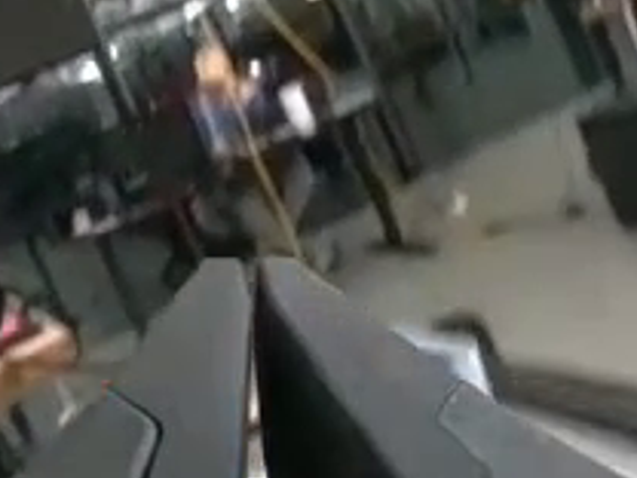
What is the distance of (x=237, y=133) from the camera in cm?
441.5

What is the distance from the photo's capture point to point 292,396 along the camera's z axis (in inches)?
3.43

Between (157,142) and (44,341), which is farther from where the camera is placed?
(157,142)

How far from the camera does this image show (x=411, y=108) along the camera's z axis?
4999 millimetres

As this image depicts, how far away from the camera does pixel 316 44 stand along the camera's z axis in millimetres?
4787

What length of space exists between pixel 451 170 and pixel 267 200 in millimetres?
1079

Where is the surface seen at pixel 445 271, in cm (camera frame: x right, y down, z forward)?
(51.2, 12.4, 431.2)

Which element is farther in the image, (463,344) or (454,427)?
(463,344)

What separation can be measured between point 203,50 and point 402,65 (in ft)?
3.425

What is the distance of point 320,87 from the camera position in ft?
15.091

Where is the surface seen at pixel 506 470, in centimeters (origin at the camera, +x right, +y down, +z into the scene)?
(1.1, 1.4, 6.5)

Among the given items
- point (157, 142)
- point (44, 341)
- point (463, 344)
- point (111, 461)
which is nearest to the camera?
point (111, 461)

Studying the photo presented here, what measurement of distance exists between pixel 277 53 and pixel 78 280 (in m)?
1.413

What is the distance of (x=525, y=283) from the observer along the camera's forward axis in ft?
12.420

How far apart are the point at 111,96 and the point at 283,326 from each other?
4384 millimetres

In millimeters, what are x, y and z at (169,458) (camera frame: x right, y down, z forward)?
(-10, 14, 64)

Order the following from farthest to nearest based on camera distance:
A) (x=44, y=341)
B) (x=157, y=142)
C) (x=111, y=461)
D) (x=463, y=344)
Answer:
(x=157, y=142) → (x=44, y=341) → (x=463, y=344) → (x=111, y=461)

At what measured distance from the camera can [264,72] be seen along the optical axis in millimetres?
4588

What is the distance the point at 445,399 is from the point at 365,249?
506.7cm

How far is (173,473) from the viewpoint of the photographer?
2.46 inches

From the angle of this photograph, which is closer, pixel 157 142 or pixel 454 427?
pixel 454 427

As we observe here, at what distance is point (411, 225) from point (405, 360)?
4930 mm

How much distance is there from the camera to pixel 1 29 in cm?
413.2
